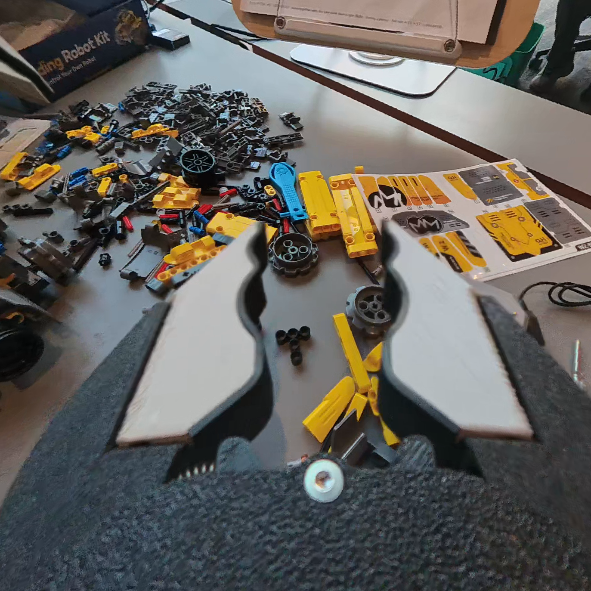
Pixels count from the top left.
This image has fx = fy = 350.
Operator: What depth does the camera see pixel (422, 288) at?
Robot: About 95 mm.
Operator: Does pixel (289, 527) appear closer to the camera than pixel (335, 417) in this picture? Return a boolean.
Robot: True
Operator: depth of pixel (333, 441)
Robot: About 186 mm.
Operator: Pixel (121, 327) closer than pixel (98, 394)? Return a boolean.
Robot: False
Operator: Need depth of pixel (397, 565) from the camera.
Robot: About 46 mm.
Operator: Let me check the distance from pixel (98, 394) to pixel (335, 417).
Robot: About 154 mm.
